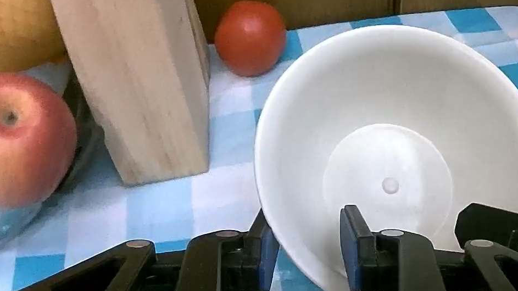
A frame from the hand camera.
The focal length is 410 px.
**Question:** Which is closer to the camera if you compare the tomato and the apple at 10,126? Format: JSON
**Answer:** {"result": "apple"}

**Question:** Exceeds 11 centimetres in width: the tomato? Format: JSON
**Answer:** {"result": false}

